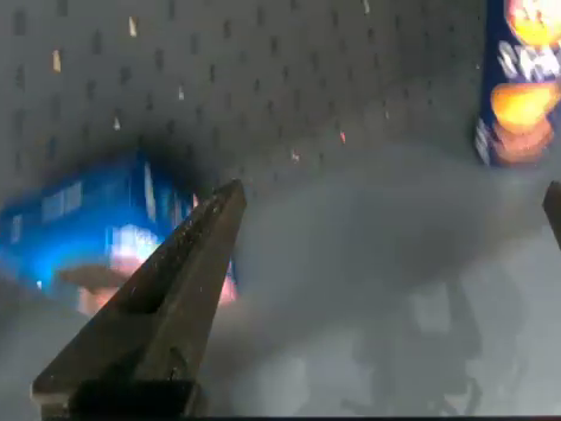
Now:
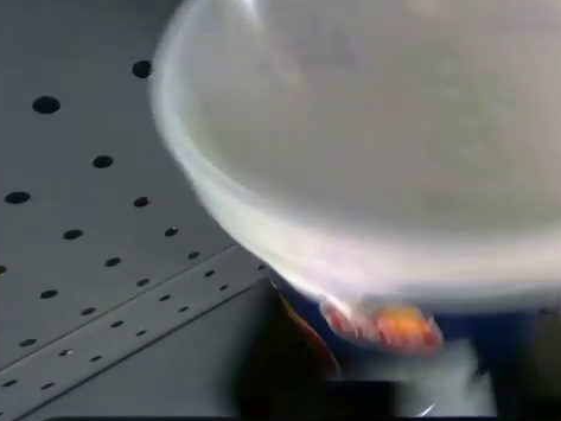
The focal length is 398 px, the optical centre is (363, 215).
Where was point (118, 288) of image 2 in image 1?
[396, 79]
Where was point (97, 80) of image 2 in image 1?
out of view
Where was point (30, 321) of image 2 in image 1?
[364, 87]
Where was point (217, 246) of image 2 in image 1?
[440, 66]
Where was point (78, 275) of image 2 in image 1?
[389, 61]
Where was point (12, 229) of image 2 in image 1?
[386, 18]
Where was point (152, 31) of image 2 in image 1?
out of view
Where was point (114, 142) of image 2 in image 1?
out of view
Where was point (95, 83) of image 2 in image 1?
out of view
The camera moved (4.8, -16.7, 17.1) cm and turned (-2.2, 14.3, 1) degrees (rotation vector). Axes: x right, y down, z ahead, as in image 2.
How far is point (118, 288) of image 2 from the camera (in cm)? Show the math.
Match in image 1: (396, 79)
Lens distortion: small
Without the rotation = (396, 79) rotated by (2.2, -14.3, -1) degrees = (293, 60)
Parallax in y = 60 - 288 = -228 px
Pixels from centre = 60 - 215 = -155 px
Depth = (focal length * move down - pixels from centre * move ahead) / parallax = (398 * (-16.7) - (-155) * 17.1) / (-228) = (-6646.6 - (-2650.5)) / (-228) = -3996.1 / (-228) = 17.5 cm
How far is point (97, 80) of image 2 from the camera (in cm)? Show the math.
Match in image 1: out of view, so can't triangulate
Depth by eye ~ 10.2 cm
